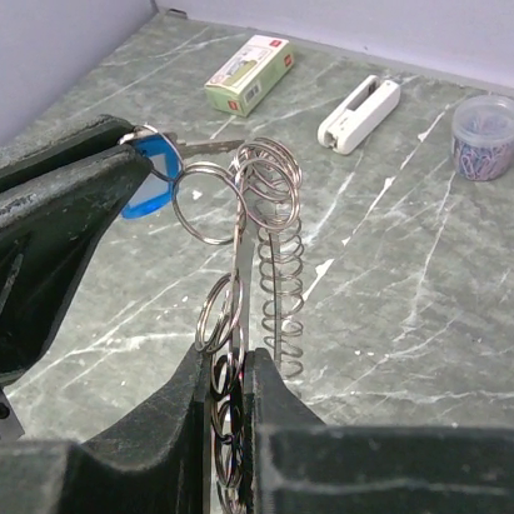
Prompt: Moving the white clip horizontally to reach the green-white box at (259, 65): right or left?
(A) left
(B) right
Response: A

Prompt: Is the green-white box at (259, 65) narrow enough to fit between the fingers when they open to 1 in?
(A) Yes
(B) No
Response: B

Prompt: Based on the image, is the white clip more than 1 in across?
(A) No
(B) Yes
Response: B

